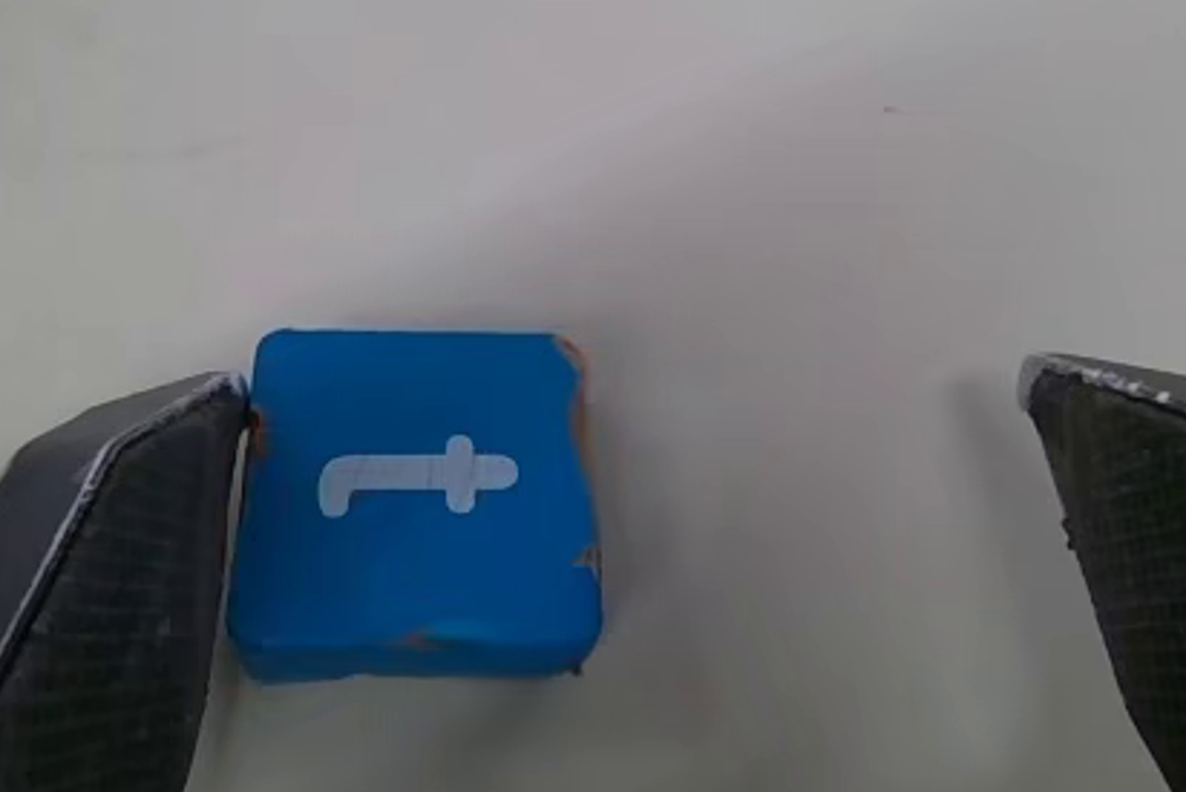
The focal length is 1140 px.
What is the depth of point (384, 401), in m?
0.10
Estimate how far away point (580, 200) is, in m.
0.13
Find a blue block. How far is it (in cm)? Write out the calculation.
Pixel: (415, 505)
Endpoints: (243, 505), (591, 505)
Apparent size = 591 − 243 = 348 px
Actual size ≈ 3.0 cm
Distance from the camera = focal length × actual size / apparent size = 1140 × 3.0 / 348 = 9.8 cm
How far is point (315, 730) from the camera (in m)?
0.10
